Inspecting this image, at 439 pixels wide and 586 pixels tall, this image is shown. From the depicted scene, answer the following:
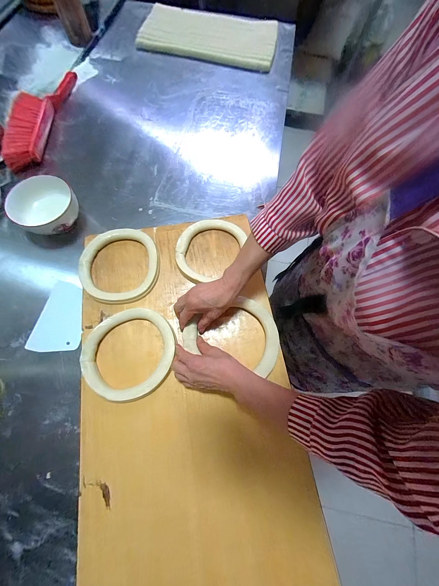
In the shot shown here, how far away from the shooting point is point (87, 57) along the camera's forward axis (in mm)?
776

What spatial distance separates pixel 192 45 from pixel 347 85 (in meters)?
1.742

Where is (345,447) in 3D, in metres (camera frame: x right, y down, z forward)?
(0.139, 0.170, 0.241)

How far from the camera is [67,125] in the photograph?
655mm

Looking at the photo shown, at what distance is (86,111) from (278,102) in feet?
2.019

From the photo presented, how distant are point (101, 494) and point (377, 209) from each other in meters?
0.571

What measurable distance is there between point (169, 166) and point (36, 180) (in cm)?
32.0

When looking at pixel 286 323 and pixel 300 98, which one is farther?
pixel 300 98

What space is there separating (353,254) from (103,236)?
1.677 feet

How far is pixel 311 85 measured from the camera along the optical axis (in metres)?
1.902

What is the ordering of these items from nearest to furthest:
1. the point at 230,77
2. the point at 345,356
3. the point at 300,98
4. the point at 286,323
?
the point at 345,356 → the point at 286,323 → the point at 230,77 → the point at 300,98

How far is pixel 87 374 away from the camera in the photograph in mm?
418

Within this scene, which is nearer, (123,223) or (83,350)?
(83,350)

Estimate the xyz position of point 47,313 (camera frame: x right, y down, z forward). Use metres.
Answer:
(-0.373, 0.045, 0.476)

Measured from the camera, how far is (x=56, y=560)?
0.354 metres

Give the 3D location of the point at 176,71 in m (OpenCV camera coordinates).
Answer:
(-0.151, -0.781, 0.774)

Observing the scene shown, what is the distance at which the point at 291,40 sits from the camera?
0.834m

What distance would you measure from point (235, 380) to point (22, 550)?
1.456 ft

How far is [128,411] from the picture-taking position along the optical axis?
1.361 feet

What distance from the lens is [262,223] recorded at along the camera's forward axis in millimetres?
359

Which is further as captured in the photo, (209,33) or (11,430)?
(209,33)

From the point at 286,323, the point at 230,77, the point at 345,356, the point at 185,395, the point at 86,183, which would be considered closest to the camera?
the point at 345,356

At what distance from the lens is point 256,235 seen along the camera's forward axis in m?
0.368
